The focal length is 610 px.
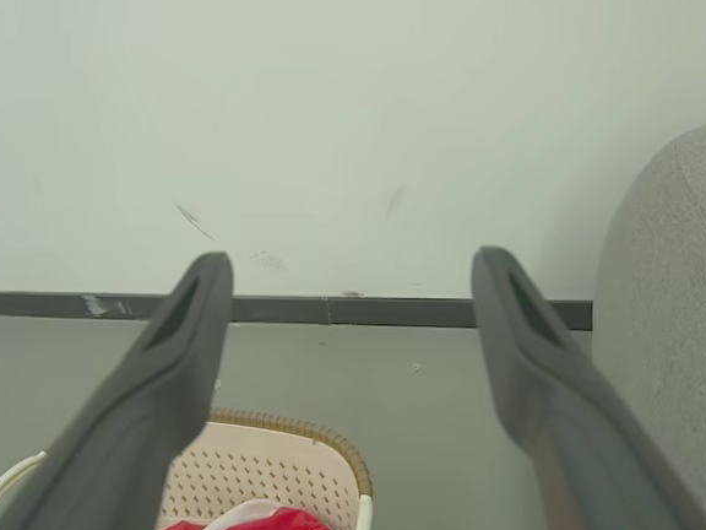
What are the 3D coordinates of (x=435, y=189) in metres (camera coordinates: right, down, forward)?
(0.090, -0.083, 0.665)

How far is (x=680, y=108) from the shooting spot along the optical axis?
0.564 metres

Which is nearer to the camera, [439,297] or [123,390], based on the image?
[123,390]

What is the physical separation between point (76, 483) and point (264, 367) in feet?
2.381

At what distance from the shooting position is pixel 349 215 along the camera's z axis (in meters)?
0.707

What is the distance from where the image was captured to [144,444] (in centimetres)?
7.5

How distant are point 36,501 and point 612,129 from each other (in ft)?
2.014

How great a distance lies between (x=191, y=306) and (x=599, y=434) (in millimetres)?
60

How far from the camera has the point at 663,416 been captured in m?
0.354

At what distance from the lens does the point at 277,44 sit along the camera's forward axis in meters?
0.590

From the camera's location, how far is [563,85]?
0.568 meters

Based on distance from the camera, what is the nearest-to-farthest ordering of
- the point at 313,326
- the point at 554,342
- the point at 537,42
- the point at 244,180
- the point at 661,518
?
the point at 661,518
the point at 554,342
the point at 537,42
the point at 244,180
the point at 313,326

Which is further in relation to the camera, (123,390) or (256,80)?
(256,80)

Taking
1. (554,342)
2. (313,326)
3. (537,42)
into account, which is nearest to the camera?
(554,342)

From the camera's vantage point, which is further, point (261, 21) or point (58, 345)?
point (58, 345)

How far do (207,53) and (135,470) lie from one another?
1.971 ft

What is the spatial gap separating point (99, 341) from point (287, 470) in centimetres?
44.4

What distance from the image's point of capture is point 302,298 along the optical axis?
0.803 meters

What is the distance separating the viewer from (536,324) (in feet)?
0.301

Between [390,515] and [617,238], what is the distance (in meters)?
0.335

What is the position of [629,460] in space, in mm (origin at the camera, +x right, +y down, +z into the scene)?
(31, 22, 70)

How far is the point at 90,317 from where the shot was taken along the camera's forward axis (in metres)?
0.898

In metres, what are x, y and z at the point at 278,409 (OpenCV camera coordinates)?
(-0.088, 0.171, 0.722)
